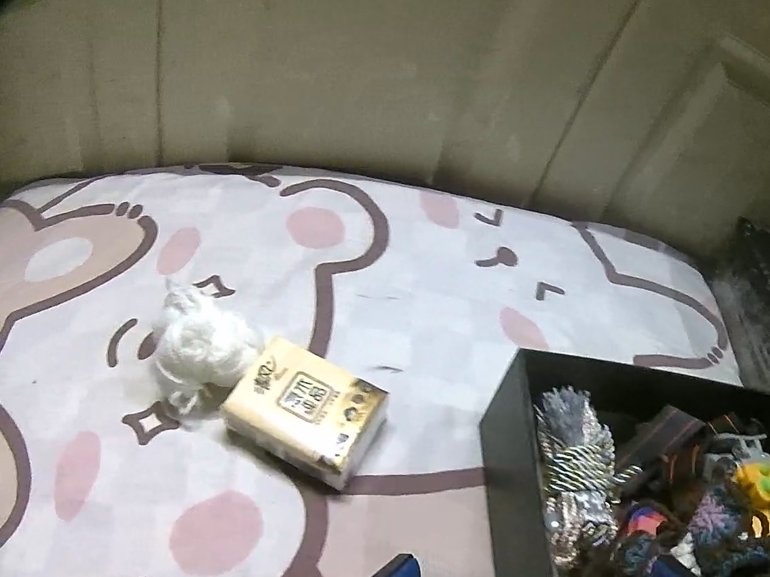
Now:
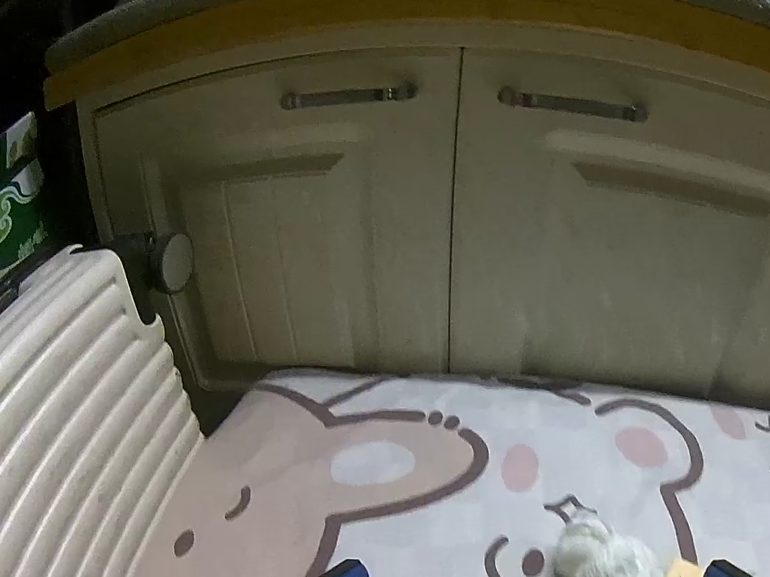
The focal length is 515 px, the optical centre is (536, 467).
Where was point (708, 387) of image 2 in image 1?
[431, 174]
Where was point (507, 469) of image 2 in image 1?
[165, 253]
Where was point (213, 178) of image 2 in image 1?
out of view
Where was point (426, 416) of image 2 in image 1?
[115, 207]
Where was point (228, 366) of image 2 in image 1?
out of view
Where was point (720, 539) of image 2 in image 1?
[371, 329]
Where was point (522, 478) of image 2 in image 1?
[176, 260]
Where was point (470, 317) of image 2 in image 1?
[176, 106]
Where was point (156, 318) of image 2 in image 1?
out of view
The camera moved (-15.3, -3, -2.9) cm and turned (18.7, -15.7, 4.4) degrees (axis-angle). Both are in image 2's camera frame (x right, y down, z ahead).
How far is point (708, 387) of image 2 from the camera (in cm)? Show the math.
In image 1: (431, 174)
Lens distortion: too large to triangulate
Estimated depth ≈ 46.8 cm
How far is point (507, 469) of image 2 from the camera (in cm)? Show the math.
In image 1: (165, 253)
Lens distortion: too large to triangulate
Estimated depth ≈ 37.9 cm
